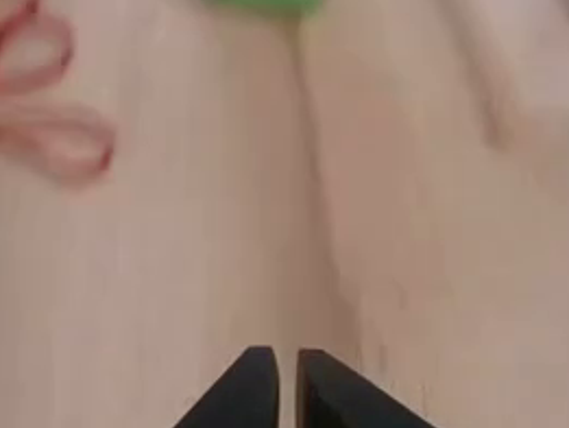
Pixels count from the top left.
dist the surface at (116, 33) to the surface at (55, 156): 0.070 metres
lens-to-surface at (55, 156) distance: 0.243 metres
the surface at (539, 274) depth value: 0.254 metres
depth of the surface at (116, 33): 0.288 metres
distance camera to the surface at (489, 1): 0.354 metres
